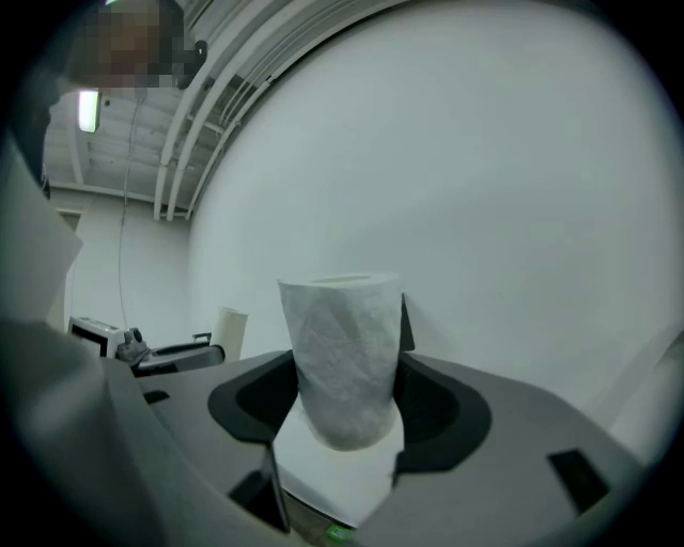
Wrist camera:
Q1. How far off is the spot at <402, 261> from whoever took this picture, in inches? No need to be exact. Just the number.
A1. 9

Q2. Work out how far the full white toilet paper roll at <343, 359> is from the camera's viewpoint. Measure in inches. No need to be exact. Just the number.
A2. 3

